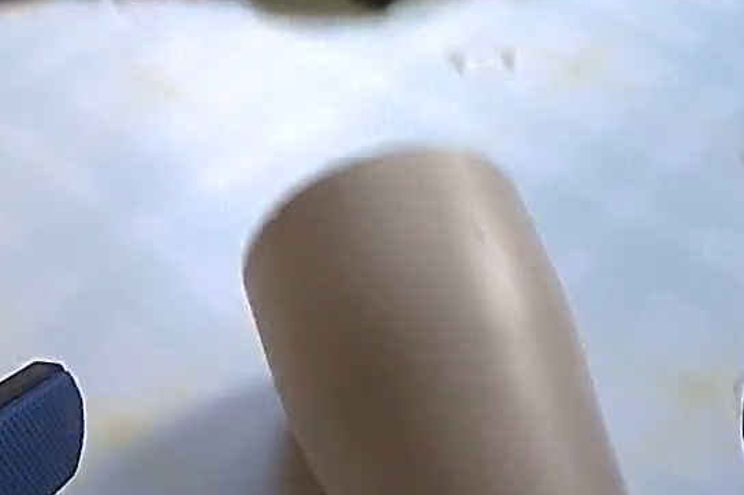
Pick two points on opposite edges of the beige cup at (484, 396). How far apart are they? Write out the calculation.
True span ≈ 6.3 cm
Endpoints: (305, 456), (585, 363)
Span in pixels = √((585 - 305)² + (456 - 363)²) = 295 px
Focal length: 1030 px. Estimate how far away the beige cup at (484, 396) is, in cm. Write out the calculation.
Depth = focal length × true span / span in pixels = 1030 × 6.3 / 295 = 22.0 cm
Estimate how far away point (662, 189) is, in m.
0.330
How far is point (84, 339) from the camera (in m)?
0.274
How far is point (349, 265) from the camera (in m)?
0.213
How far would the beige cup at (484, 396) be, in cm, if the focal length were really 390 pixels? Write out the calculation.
Depth = focal length × true span / span in pixels = 390 × 6.3 / 295 = 8.3 cm
